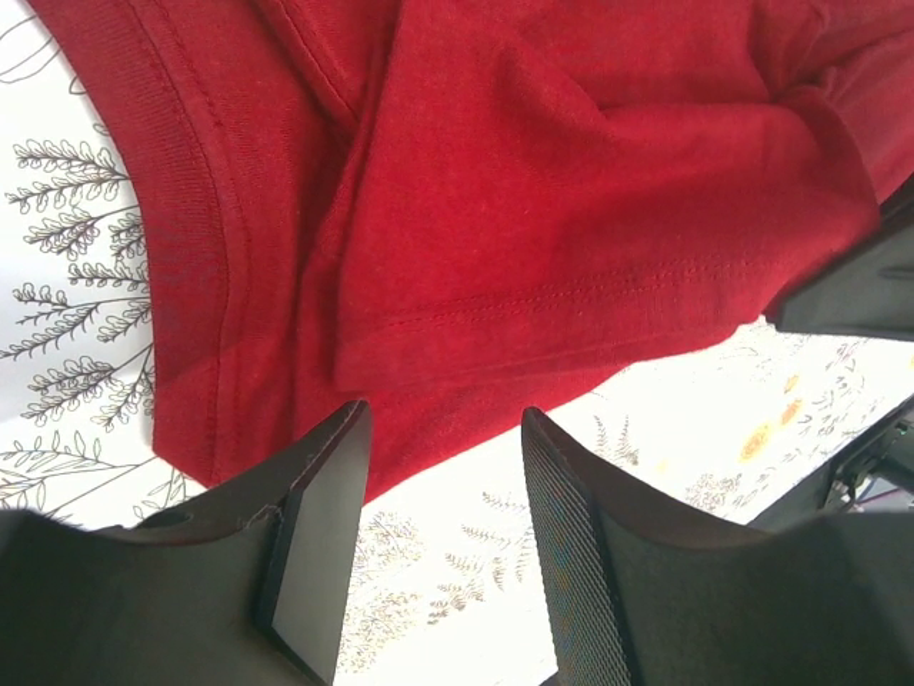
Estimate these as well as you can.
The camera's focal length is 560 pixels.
fingertips → the red cloth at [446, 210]: 62 mm
